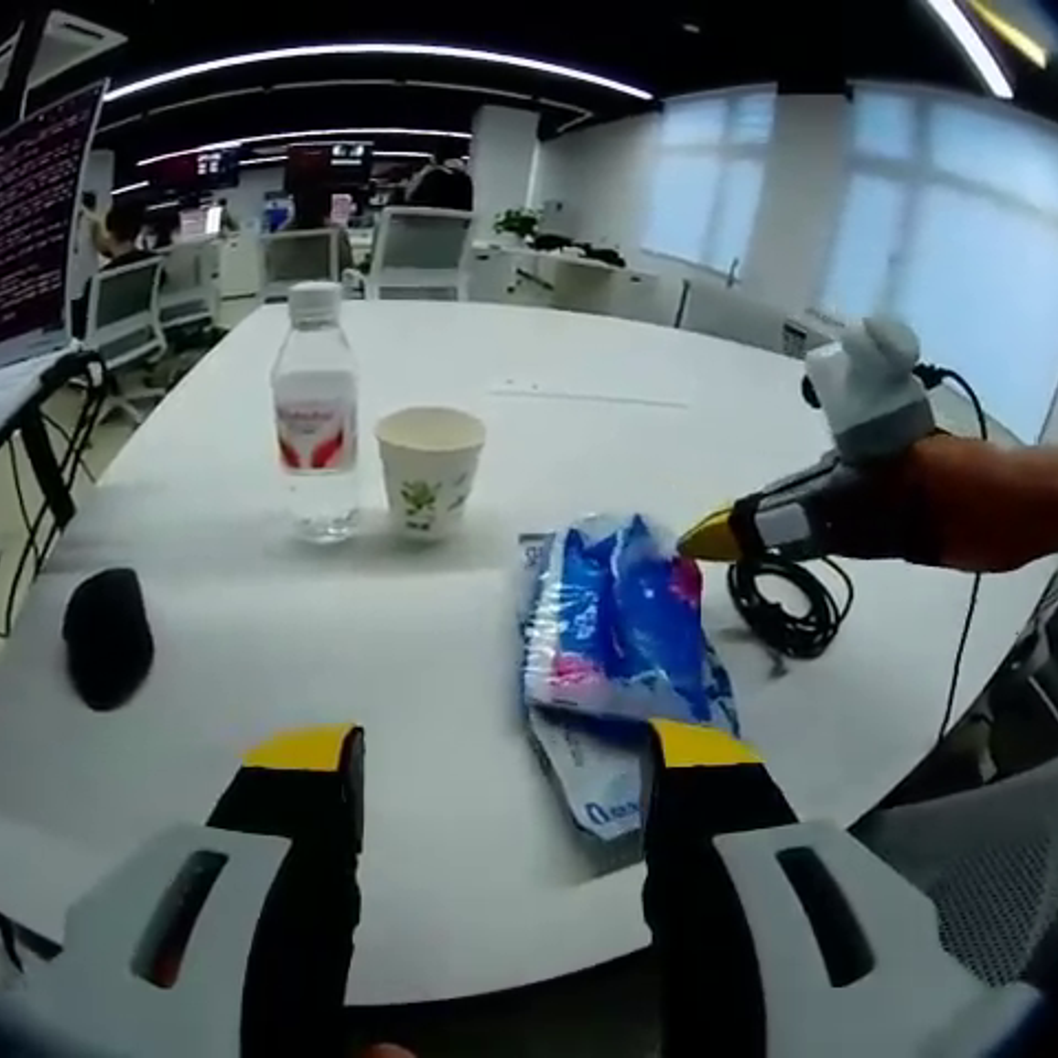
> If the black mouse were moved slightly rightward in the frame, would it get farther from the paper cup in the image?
no
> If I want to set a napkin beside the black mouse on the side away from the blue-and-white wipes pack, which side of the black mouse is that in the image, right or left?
left
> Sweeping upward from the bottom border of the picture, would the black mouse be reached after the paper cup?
no
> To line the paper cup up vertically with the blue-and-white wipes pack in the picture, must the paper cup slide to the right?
yes
